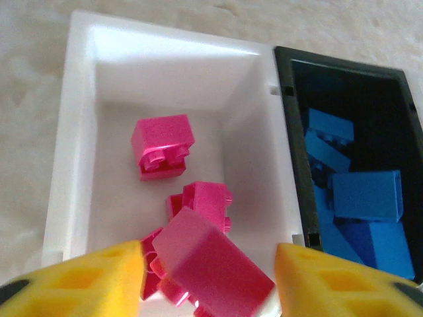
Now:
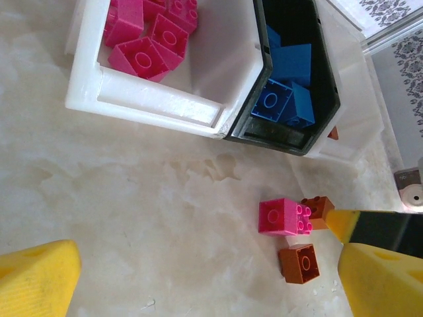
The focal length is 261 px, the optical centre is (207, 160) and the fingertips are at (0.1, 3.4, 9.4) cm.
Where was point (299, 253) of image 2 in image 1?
out of view
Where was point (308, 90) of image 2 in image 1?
[401, 223]
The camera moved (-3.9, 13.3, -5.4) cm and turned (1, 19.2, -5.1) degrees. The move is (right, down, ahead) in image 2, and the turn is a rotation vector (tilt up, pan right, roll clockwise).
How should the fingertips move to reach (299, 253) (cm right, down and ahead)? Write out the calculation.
Match in image 1: out of view, so can't triangulate
Estimated depth ≈ 25.8 cm
Right of the camera = (x − centre x) × depth ÷ focal length = (299 − 207) × 25.8 ÷ 261 = 9.1 cm
Down from the camera = (y − centre y) × depth ÷ focal length = (253 − 160) × 25.8 ÷ 261 = 9.2 cm
From the fingertips = (right, down, depth) − fingertips = (9.1, 9.2, 25.8) − (0.1, 3.4, 9.4) = (9.0, 5.8, 16.4) cm
Is that point where the fingertips would close? no
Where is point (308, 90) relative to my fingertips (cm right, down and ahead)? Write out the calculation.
Match in image 1: (401, 223)
Lens distortion: small
Without the rotation = (401, 223) rotated by (-1, -19.2, 5.1) degrees = (284, 229)
Shift in y = 229 − 90 = 139 px
Pixels from centre = 229 − 160 = 69 px
Depth = (focal length × move down − pixels from centre × move ahead) ÷ shift = (261 × 13.3 − 69 × (-5.4)) ÷ 139 = (3471.3 − (-372.6)) ÷ 139 = 3843.9 ÷ 139 = 27.7 cm
Right of the camera ≈ 10.9 cm
Down from the camera ≈ -7.5 cm
From the fingertips = (right, down, depth) − fingertips = (10.9, -7.5, 27.7) − (0.1, 3.4, 9.4) = (10.8, -10.9, 18.3) cm
Is that point where the fingertips would close? no
